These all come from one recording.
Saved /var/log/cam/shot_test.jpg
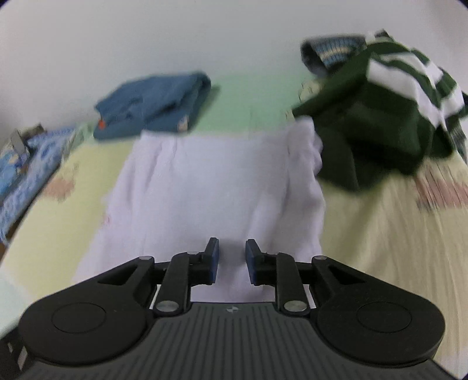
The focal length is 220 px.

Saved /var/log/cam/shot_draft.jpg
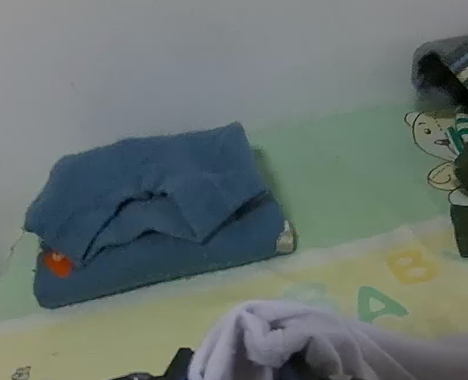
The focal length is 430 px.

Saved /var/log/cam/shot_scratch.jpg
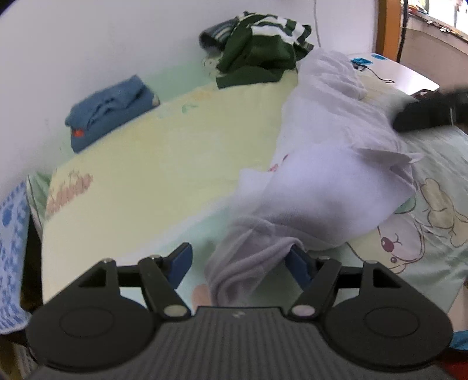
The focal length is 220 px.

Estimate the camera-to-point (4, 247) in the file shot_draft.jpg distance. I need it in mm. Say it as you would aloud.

Five hundred seventy-four millimetres

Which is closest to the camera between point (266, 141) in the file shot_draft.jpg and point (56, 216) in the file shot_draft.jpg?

Point (56, 216) in the file shot_draft.jpg

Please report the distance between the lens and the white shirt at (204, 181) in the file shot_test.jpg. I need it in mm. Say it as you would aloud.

Two hundred twenty-eight millimetres

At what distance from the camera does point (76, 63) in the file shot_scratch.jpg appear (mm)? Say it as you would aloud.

Four hundred one millimetres

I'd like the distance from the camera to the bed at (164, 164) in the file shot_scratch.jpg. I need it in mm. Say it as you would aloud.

Three hundred one millimetres

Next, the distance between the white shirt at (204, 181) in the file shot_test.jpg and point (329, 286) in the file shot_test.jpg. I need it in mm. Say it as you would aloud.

One hundred eighty-two millimetres

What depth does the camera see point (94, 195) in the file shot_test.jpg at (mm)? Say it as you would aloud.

Two hundred eighty millimetres

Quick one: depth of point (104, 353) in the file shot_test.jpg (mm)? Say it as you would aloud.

Thirty-two millimetres

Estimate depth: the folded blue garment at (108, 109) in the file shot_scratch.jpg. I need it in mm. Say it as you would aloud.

Three hundred ninety-one millimetres

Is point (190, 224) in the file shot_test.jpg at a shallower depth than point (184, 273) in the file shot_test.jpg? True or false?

False

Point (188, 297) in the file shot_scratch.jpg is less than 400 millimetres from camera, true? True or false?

True

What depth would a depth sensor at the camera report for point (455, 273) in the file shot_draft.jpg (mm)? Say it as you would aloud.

Two hundred ninety-eight millimetres

